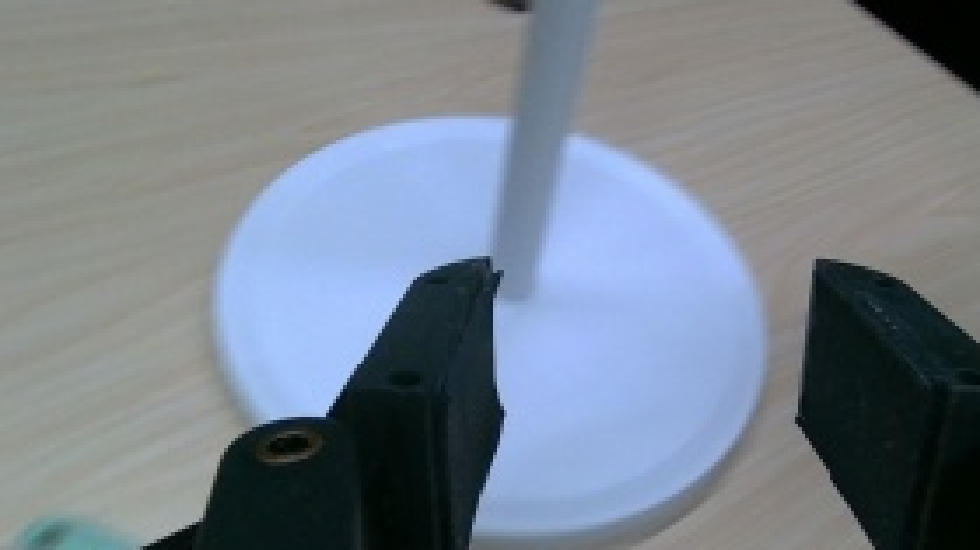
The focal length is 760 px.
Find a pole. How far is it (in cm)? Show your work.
Position in the image: (551, 96)
Endpoints: (518, 93), (577, 103)
Apparent span = √((577 − 518)² + (103 − 93)²) = 60 px
Actual span ≈ 1.8 cm
Depth = focal length × actual span ÷ apparent span = 760 × 1.8 ÷ 60 = 22.8 cm
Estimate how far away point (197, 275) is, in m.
0.28
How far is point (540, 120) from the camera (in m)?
0.24
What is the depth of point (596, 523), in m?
0.24
